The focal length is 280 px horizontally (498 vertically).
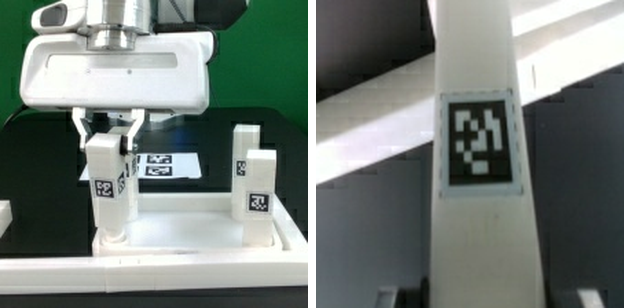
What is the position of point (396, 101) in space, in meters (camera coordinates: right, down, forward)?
(-0.050, -0.020, 0.193)

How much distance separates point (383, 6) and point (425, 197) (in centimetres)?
11.1

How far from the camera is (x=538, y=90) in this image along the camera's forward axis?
184 mm

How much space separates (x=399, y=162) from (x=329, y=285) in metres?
0.150

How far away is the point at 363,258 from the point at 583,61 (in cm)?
24.4

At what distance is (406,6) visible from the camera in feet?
0.622

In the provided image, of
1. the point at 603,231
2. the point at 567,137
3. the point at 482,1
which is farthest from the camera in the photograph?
the point at 603,231

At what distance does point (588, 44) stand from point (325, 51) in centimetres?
17.6

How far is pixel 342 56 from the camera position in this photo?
0.668ft

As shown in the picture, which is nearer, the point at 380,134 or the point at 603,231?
the point at 380,134

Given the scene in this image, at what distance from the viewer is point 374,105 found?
198mm

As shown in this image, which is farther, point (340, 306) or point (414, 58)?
point (340, 306)

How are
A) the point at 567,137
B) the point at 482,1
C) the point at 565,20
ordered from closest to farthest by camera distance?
the point at 482,1 < the point at 565,20 < the point at 567,137

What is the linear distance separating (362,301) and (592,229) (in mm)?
265

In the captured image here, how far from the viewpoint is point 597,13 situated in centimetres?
16.5

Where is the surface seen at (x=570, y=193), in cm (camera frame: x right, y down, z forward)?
(9.5, 2.1, 26.9)

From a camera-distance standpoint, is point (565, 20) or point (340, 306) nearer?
point (565, 20)

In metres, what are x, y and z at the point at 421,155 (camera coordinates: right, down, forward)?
(-0.042, 0.001, 0.245)

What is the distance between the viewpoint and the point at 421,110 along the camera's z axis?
7.40 inches

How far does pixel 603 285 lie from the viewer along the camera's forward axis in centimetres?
33.6

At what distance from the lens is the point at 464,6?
101 mm

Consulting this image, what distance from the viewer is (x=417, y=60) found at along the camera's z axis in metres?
0.206

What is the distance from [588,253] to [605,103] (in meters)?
0.118
